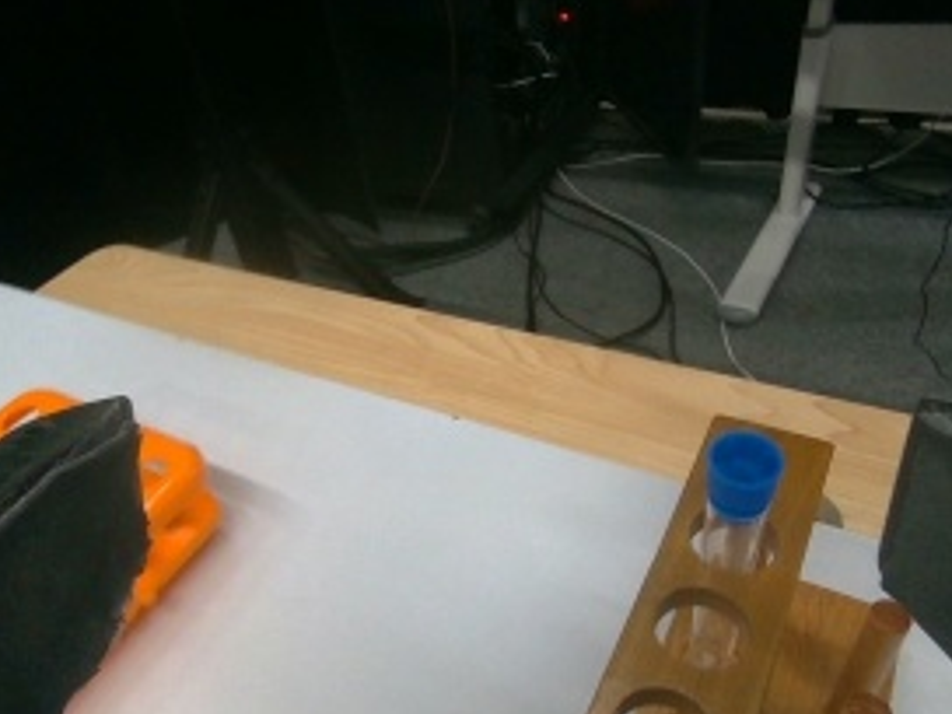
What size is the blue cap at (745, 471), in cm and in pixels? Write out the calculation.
Real span ≈ 2.0 cm
Opposite edges: (745, 432), (745, 519)
Span in the image = 519 - 432 = 87 px
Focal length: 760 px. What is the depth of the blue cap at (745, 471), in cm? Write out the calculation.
Distance = focal length · real span / span in the image = 760 · 2.0 / 87 = 17.5 cm
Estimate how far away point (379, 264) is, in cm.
166.9
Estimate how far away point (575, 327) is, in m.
1.466
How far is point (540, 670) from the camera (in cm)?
27.4
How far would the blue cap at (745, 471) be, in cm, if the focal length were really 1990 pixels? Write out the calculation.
Distance = focal length · real span / span in the image = 1990 · 2.0 / 87 = 45.7 cm
